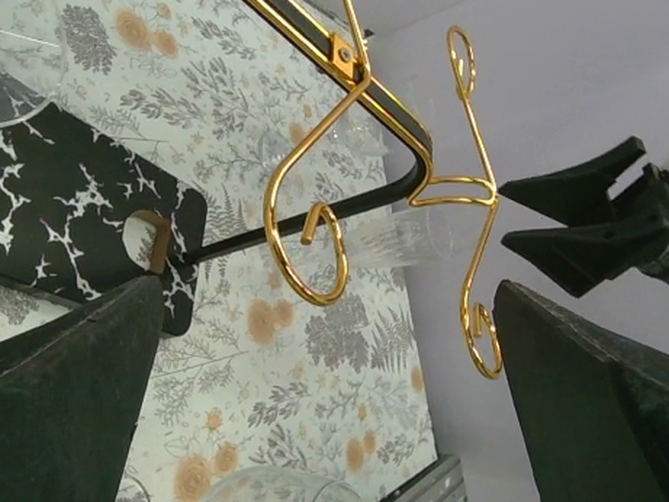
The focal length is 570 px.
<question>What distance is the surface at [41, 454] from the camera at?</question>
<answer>90 mm.</answer>
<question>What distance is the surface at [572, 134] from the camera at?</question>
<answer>826 mm.</answer>
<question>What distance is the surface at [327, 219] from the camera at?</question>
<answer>237 mm.</answer>
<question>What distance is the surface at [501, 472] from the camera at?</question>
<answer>898 mm.</answer>
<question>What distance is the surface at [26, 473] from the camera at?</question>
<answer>86 mm.</answer>
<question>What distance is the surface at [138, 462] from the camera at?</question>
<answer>444 mm.</answer>
